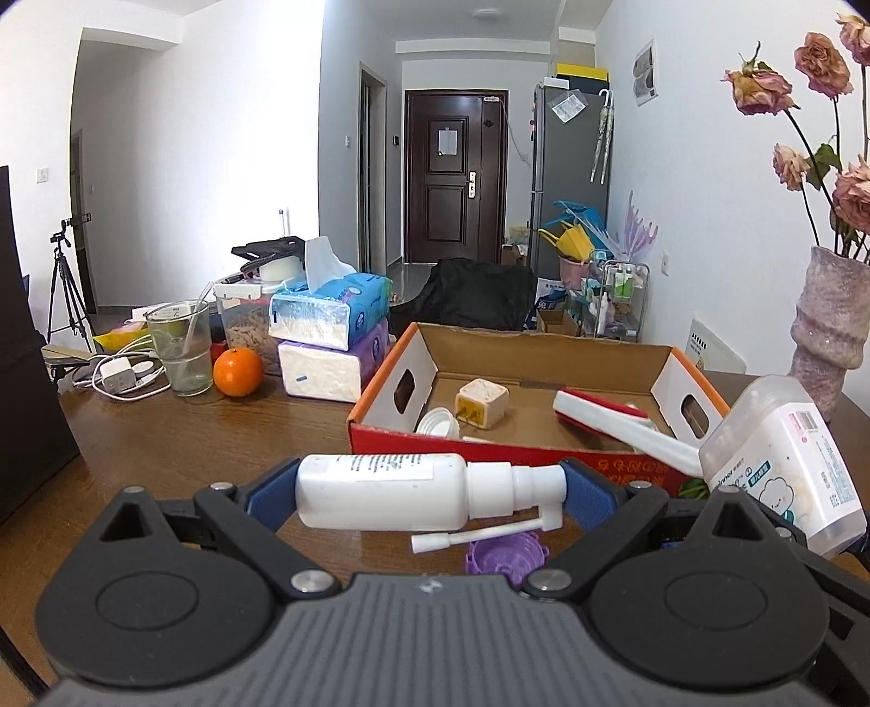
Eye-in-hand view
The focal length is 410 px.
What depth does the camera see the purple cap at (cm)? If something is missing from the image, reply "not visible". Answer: 24.9 centimetres
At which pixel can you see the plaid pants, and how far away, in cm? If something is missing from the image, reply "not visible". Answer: not visible
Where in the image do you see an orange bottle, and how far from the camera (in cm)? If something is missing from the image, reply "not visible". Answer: not visible
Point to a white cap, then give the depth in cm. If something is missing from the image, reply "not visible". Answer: x=438, y=423, 35.7 centimetres
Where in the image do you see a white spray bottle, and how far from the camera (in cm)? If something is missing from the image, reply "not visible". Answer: x=392, y=492, 12.6 centimetres
